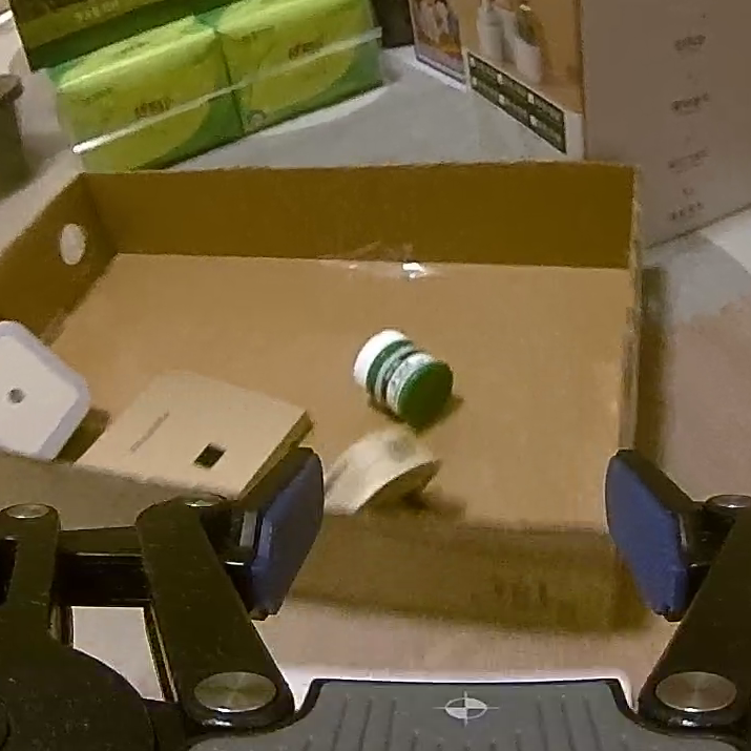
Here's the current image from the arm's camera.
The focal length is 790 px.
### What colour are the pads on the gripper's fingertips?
Dark blue

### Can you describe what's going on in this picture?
A black two-fingered gripper is held open in front of a shallow open cardboard box with a few small items inside, including a little jar, a roll and a flat box. Behind it, wrapped packs and a large printed box stand on a pale surface.

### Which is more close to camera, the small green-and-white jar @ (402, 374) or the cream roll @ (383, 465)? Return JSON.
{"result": "cream roll"}

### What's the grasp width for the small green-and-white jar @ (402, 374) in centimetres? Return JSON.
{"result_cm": 4.5}

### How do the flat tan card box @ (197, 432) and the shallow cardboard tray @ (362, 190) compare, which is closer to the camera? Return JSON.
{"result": "flat tan card box"}

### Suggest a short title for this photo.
Gripper facing a cardboard box of items

